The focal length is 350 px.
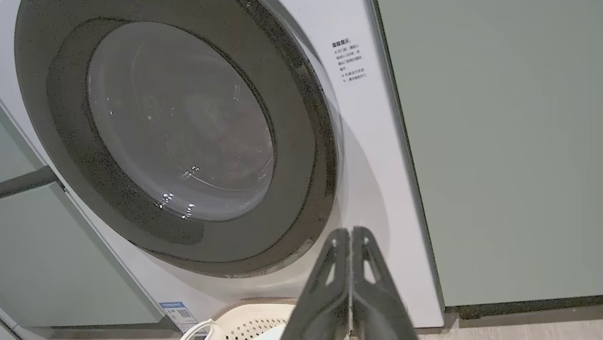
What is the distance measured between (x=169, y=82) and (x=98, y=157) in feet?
0.594

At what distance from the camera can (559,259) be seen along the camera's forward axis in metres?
0.448

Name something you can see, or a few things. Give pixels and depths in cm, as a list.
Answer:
- door [181,129]: 55.4 cm

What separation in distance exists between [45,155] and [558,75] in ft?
2.526

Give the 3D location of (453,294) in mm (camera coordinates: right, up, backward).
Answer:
(244, -202, -529)

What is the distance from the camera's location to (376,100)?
418mm

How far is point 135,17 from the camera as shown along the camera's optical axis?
1.489ft

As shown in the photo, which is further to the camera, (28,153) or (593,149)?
(28,153)

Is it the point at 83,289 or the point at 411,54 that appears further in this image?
the point at 83,289

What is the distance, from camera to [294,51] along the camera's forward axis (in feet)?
1.273

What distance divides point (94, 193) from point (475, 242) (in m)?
0.592

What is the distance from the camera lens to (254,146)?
0.528m

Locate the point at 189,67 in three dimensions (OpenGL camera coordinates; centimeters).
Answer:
(-14.4, 13.4, -49.3)

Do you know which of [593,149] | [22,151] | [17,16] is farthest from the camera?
[22,151]

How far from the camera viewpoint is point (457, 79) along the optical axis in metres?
0.378

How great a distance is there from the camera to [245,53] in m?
0.414

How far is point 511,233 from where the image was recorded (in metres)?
0.449

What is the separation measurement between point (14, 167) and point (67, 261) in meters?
0.230
